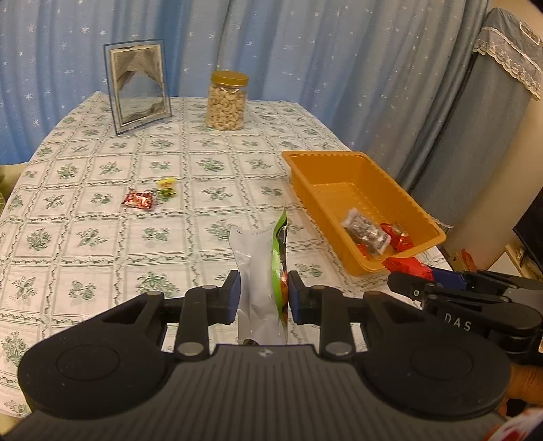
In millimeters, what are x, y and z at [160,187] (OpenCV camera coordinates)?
(-178, -47, 404)

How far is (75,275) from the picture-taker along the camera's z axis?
249 millimetres

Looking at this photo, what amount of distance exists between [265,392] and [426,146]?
1511 millimetres

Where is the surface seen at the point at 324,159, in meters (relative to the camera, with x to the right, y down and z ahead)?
(0.116, -0.107, 0.478)

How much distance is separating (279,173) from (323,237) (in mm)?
173

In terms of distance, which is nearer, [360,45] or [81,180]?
[81,180]

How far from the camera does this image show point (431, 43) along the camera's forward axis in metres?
0.845

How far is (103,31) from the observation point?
0.518m

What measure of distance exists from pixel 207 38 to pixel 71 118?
18.87 inches

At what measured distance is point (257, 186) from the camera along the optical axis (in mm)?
457

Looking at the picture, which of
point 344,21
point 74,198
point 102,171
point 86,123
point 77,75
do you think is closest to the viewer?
point 74,198

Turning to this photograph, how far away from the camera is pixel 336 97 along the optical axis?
100.8 centimetres

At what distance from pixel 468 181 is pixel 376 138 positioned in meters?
0.579

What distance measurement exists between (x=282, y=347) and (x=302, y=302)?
0.040 m

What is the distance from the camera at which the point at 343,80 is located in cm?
95.0

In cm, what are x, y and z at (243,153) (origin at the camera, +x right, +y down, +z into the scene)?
(-4.5, -13.1, 52.9)

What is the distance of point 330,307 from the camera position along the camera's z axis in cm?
8.4

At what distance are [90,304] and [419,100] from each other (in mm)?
1482

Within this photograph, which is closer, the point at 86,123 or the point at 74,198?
the point at 74,198

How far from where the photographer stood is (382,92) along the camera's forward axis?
3.347 feet

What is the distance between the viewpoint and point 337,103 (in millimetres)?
1030

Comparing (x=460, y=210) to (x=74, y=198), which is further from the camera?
(x=460, y=210)

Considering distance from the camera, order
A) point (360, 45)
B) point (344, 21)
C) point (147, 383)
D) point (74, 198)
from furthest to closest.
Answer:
point (360, 45) → point (344, 21) → point (74, 198) → point (147, 383)
